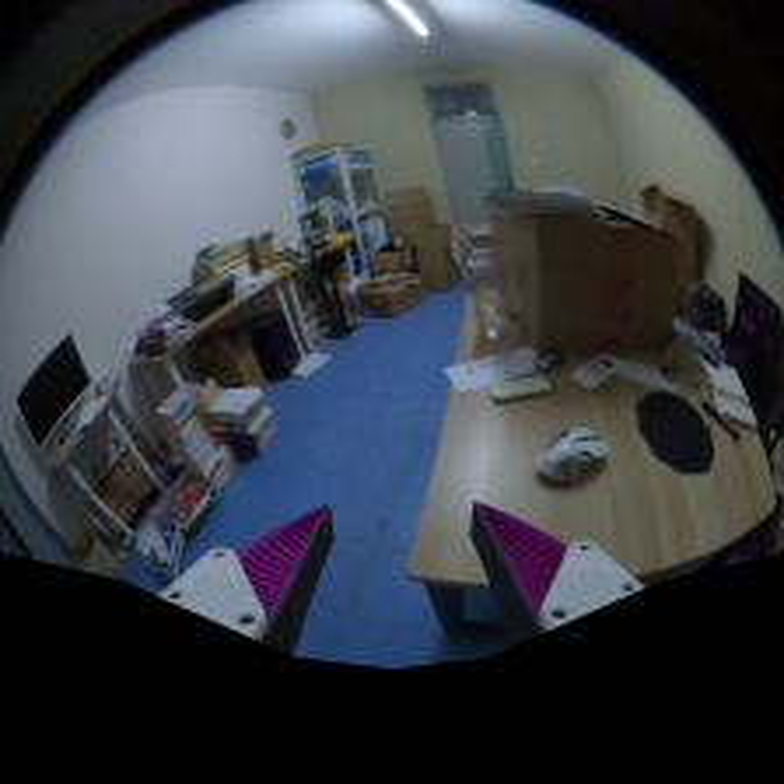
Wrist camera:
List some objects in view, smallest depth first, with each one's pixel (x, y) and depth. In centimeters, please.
white computer mouse: [575, 449]; 36.3 cm
cardboard box: [582, 285]; 51.2 cm
white paper sheet: [635, 372]; 51.4 cm
white paper sheet: [470, 376]; 62.0 cm
clear plastic jar: [481, 267]; 63.7 cm
book stack: [239, 418]; 148.8 cm
cardboard box: [229, 358]; 189.2 cm
black computer tower: [274, 348]; 214.6 cm
cardboard box: [390, 295]; 267.6 cm
cardboard box: [407, 211]; 286.9 cm
cardboard box: [439, 271]; 303.5 cm
cardboard box: [390, 260]; 312.6 cm

